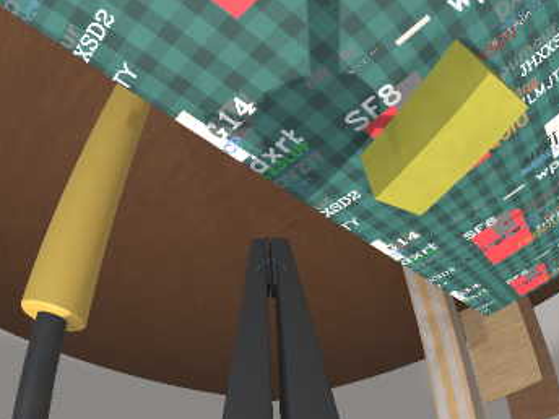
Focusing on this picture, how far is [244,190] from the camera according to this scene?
144.9cm

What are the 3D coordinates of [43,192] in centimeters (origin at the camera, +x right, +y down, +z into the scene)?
(-106.8, -4.4, 138.7)

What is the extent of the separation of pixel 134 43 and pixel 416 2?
0.143 meters

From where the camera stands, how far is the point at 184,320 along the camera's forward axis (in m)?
2.499

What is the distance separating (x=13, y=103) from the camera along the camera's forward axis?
1.015 metres

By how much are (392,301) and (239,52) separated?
2.560m

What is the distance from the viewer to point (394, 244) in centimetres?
31.1

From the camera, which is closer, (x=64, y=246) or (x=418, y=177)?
(x=418, y=177)

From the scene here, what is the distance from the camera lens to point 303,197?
9.89 inches

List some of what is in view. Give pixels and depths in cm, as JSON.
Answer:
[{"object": "block", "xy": [441, 132], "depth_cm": 16.7}]

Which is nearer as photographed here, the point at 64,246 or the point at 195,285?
the point at 64,246

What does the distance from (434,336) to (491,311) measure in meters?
1.189

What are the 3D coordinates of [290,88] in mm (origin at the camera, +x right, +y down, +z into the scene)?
(6, -64, 183)

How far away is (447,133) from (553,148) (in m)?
0.157

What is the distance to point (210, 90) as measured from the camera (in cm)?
17.9

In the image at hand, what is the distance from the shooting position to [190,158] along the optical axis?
129.2 centimetres

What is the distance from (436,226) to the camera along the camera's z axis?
297mm
